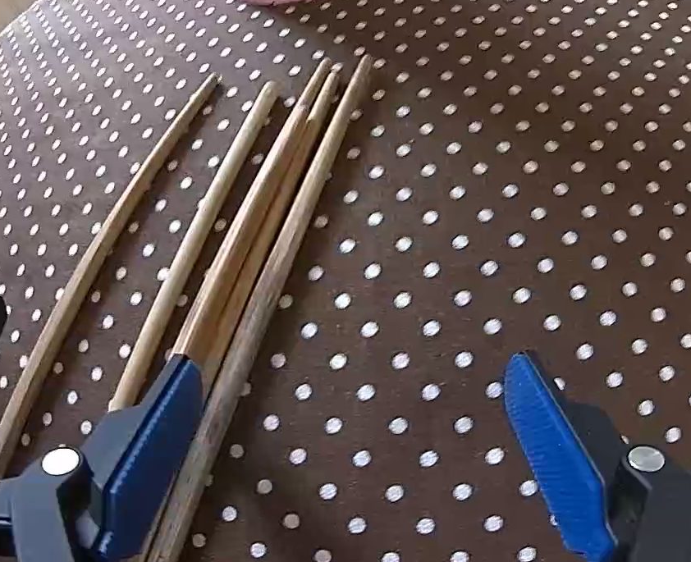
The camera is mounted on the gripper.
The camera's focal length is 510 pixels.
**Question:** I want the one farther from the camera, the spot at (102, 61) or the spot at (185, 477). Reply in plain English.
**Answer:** The spot at (102, 61) is more distant.

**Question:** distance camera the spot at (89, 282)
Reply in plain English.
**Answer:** Somewhere near 15.2 centimeters.

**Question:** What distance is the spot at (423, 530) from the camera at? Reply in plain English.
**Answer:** Close to 11.0 centimeters.

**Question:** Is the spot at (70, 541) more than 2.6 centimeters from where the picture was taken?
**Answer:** yes

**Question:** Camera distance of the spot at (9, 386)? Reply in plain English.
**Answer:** Depth: 14.1 centimeters.

